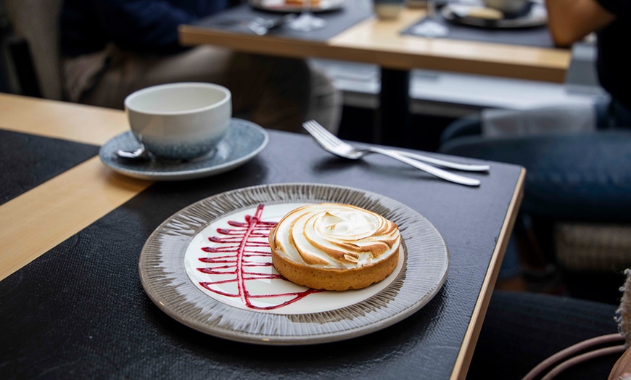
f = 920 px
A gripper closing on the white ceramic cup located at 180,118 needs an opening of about 0.095 metres.
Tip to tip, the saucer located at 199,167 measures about 0.153 metres.
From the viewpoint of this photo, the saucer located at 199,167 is 0.856 metres away.
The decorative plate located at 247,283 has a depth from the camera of 0.689 metres.
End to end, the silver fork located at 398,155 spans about 0.179 metres.
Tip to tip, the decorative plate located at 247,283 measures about 0.229 metres.
